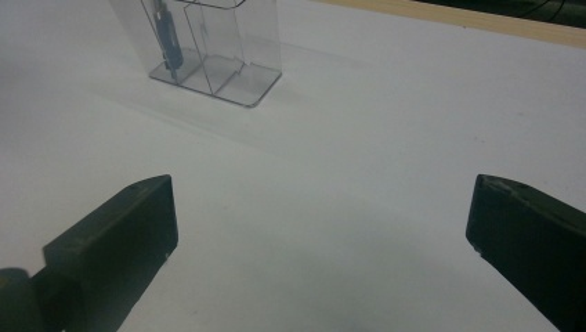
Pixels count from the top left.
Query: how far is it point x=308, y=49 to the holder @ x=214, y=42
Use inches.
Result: 4.9 inches
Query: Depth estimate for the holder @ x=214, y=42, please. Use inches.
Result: 8.6 inches
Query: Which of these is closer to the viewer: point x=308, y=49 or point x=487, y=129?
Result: point x=487, y=129
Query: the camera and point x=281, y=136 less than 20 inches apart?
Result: yes
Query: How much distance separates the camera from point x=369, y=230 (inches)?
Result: 7.3 inches
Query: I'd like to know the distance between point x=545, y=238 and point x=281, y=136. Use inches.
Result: 7.5 inches
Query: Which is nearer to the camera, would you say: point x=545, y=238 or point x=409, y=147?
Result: point x=545, y=238
